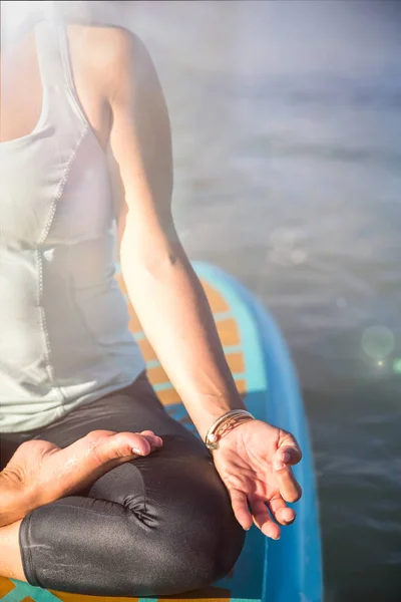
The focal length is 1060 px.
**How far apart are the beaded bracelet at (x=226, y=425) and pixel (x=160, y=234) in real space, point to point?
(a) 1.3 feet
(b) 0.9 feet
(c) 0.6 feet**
(b) 0.9 feet

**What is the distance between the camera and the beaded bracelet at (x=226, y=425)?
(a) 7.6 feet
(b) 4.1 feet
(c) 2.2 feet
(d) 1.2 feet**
(b) 4.1 feet

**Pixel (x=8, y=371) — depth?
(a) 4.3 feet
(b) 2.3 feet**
(a) 4.3 feet

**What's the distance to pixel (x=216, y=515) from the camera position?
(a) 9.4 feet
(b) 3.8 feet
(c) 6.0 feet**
(b) 3.8 feet

